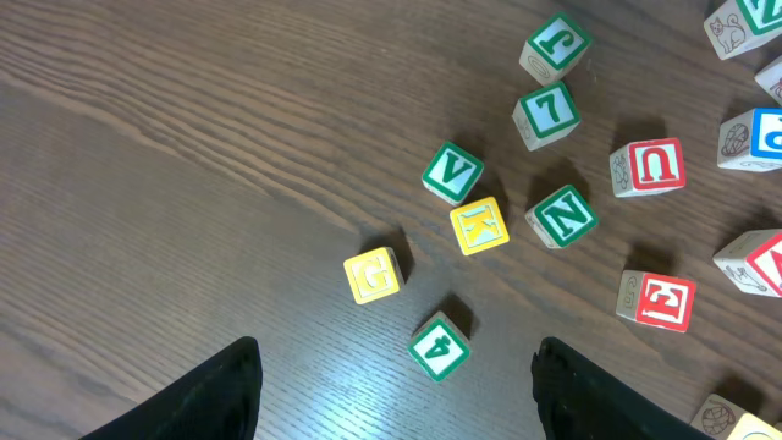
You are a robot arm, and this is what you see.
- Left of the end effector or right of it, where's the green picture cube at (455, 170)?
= right
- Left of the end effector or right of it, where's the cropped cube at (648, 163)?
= right
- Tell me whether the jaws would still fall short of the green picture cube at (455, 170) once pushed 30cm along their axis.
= no
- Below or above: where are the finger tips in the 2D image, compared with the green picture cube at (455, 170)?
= below
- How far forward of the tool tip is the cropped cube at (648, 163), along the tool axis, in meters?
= 0.159
